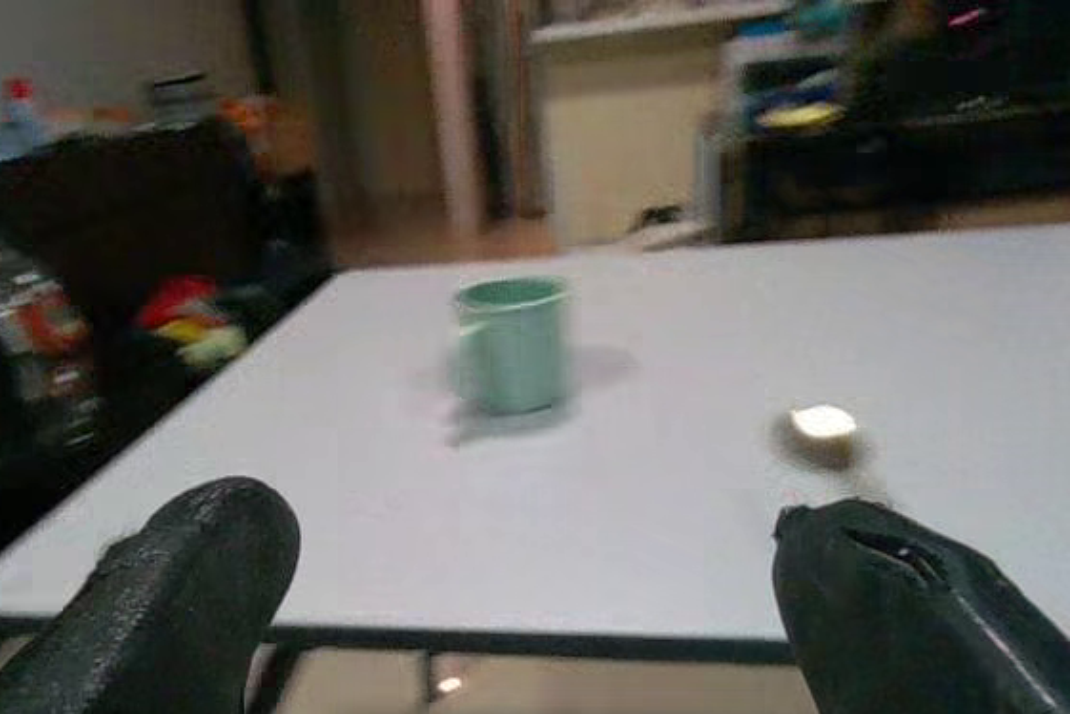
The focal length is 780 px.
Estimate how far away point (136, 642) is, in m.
0.065
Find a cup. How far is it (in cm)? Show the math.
Pixel: (512, 357)
Opposite edges: (460, 345), (565, 345)
Span in pixels = 565 − 460 = 105 px
Real span ≈ 6.8 cm
Depth = focal length × real span / span in pixels = 780 × 6.8 / 105 = 50.5 cm
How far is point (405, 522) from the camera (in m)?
0.423
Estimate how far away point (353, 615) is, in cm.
35.5
